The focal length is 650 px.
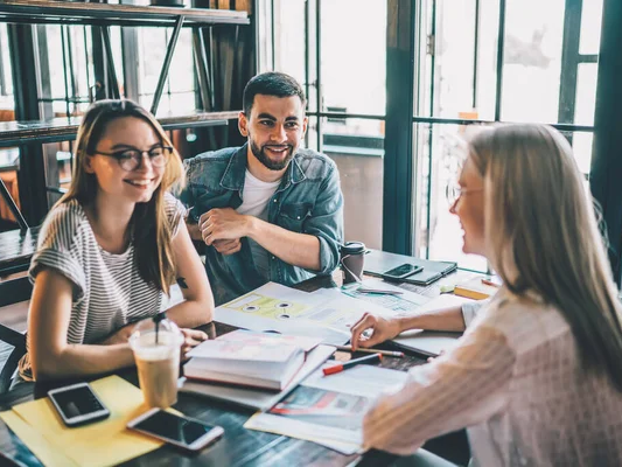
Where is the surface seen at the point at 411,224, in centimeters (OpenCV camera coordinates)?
(43, -4, 278)

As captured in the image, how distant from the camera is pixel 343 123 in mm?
2957

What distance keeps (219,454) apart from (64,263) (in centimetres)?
56

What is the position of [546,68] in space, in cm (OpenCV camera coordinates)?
(89, -62, 242)

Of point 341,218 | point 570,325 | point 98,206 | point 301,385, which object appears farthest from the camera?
point 341,218

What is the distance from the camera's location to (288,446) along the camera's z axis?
102cm

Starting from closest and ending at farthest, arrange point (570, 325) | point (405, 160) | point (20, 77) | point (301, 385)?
point (570, 325), point (301, 385), point (405, 160), point (20, 77)

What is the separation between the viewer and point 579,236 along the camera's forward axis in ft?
3.12

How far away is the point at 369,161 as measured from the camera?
115 inches

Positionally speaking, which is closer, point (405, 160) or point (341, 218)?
point (341, 218)

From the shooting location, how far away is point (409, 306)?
1640 millimetres

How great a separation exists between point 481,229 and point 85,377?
791 millimetres

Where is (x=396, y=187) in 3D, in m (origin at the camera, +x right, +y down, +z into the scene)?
(0.36, -0.20, 2.74)

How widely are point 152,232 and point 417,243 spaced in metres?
1.53

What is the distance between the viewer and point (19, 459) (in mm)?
994

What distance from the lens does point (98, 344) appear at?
4.65 feet

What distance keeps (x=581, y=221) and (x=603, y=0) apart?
1440 millimetres

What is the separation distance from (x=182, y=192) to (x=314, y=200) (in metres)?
0.45

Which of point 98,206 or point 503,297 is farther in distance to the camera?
point 98,206

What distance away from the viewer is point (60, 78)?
4.03 metres

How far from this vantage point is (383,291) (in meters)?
1.74

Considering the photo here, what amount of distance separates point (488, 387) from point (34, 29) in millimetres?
3780

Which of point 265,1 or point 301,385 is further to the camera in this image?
point 265,1
